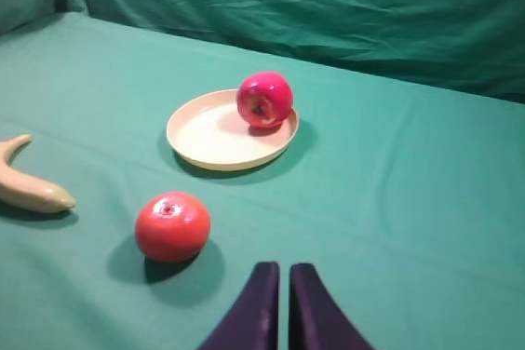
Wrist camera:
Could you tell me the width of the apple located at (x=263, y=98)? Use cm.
Best guess: 7.7cm.
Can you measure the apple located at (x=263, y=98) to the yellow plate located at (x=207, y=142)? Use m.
Best guess: 0.103m.
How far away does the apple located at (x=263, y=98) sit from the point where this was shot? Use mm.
It's 622mm away.
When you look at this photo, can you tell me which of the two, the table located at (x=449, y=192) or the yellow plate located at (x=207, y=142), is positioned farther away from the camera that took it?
The yellow plate lies farther out.
